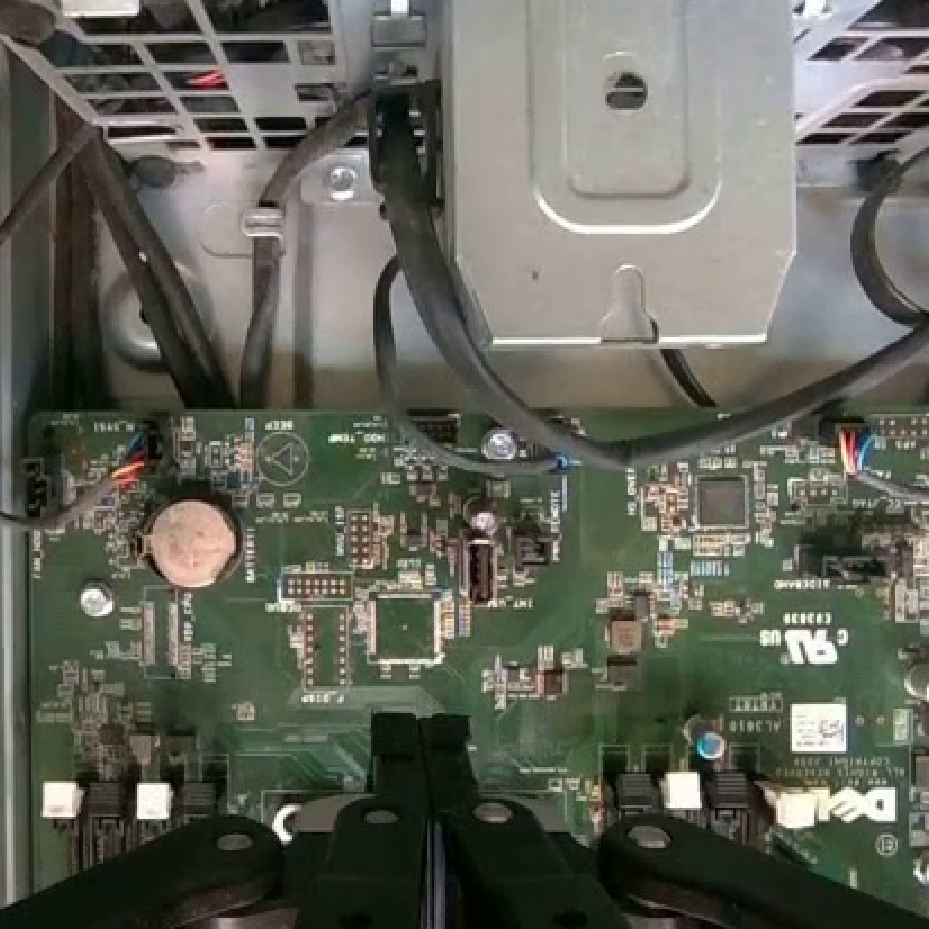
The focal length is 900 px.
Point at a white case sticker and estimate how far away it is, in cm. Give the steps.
Position in the image: (815, 723)
Edge pixels: (790, 727), (846, 727)
Size in pixels = 846 - 790 = 56 px
True size ~ 1.3 cm
Distance = focal length * true size / size in pixels = 900 * 1.3 / 56 = 20.9 cm
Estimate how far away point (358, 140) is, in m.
0.213
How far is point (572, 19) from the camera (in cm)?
12.6
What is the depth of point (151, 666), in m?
0.209
